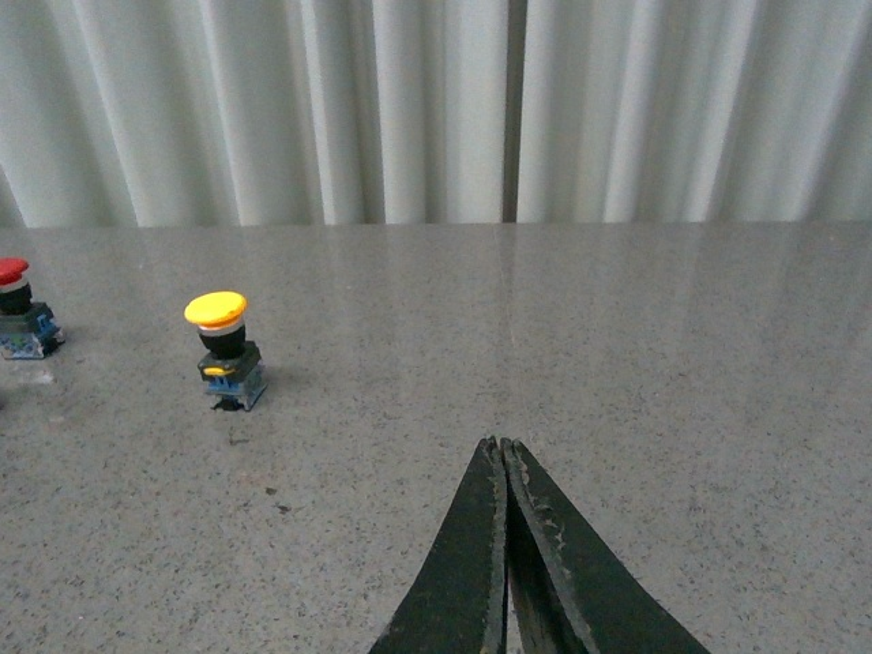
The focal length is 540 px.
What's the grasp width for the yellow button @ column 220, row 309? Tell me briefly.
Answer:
About 3.6 centimeters across.
